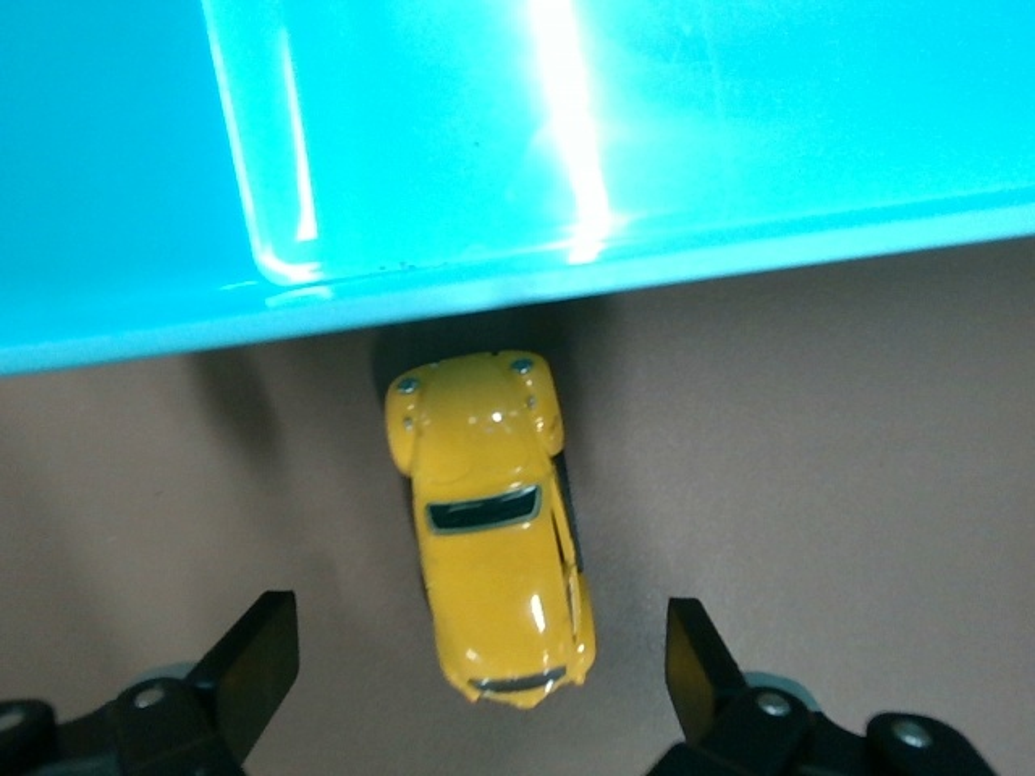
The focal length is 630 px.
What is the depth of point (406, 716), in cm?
20.5
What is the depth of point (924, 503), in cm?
19.6
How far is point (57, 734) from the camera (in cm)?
10.3
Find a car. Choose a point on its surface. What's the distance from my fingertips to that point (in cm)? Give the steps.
Where the fingertips would meet: pixel (483, 631), depth ~ 16.4 cm
Car: pixel (489, 524), depth ~ 16.2 cm
Ahead = object depth - fingertip depth = 16.2 - 16.4 = -0.2 cm
Right of the fingertips ~ 0.2 cm
Down from the fingertips ~ -2.9 cm
Total distance = sqrt(ahead**2 + right**2 + down**2) = sqrt((-0.2)**2 + 0.2**2 + (-2.9)**2) = 2.9 cm
